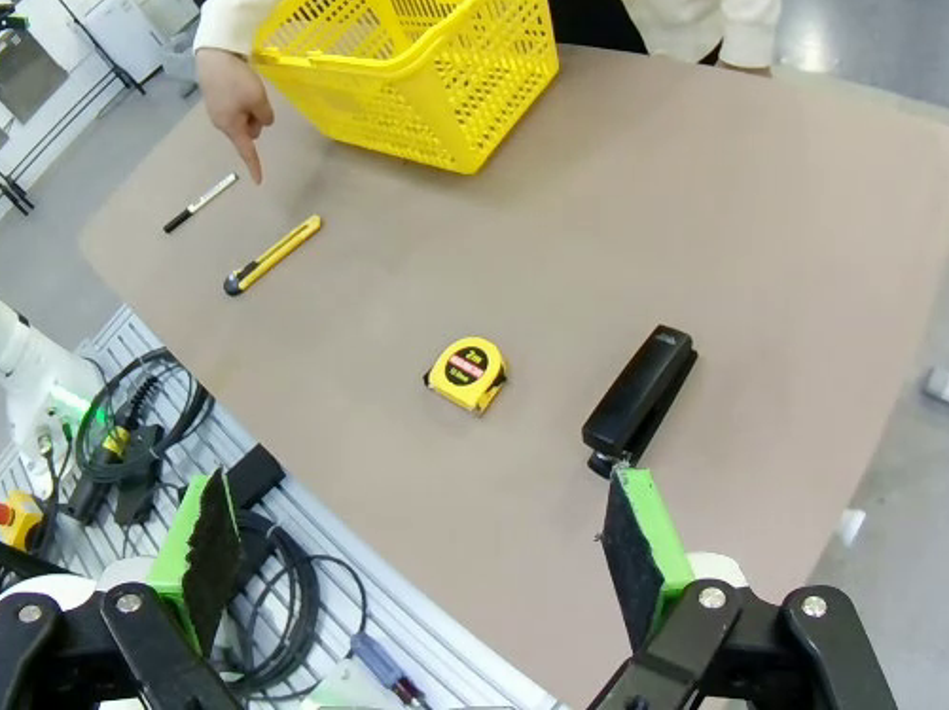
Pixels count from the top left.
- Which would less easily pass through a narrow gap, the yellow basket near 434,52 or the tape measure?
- The yellow basket.
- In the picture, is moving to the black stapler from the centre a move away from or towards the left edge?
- Away from.
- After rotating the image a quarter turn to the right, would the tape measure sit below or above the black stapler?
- Above.
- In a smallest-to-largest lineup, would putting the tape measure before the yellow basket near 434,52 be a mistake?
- No.
